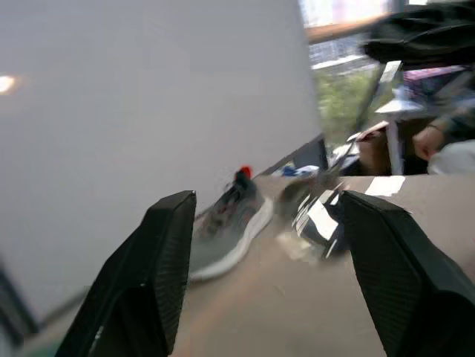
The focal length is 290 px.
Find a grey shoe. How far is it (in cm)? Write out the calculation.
Position in the image: (240, 215)
Opposite edges: (205, 217), (248, 248)
Size in the image = √((248 − 205)² + (248 − 217)²) = 53 px
Physical size ≈ 10.2 cm
Depth = focal length × physical size ÷ size in the image = 290 × 10.2 ÷ 53 = 55.8 cm
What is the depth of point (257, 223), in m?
0.576
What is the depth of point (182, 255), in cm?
8.2
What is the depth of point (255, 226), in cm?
57.1
